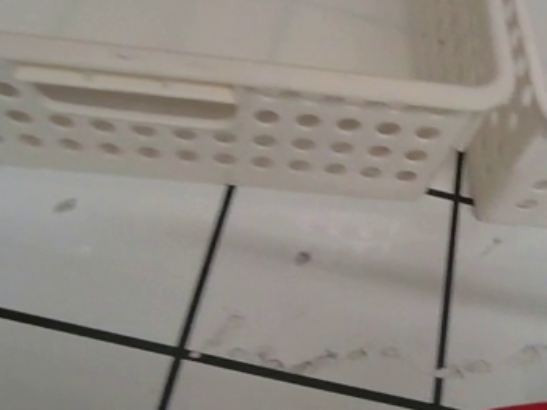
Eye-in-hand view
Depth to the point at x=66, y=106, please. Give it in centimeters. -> 22.9 cm
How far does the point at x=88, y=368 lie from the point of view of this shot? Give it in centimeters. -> 22.7 cm
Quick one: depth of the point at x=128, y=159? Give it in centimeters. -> 26.0 cm
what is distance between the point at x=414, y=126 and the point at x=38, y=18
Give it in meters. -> 0.194 m
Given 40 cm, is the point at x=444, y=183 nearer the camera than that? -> yes
